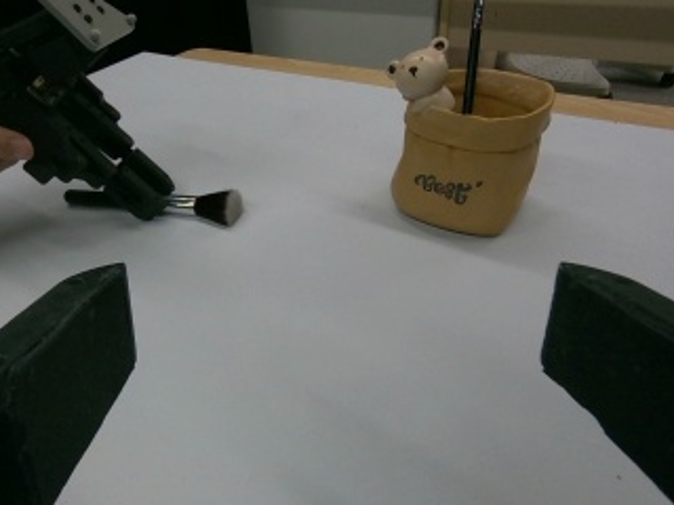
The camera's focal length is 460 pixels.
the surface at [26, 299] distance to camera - 26.1 cm.
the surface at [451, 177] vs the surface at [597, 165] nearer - The surface at [451, 177].
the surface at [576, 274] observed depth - 9.5 cm.
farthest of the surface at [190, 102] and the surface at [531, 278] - The surface at [190, 102].
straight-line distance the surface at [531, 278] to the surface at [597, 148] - 16.3 cm.
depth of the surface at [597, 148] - 35.8 cm.
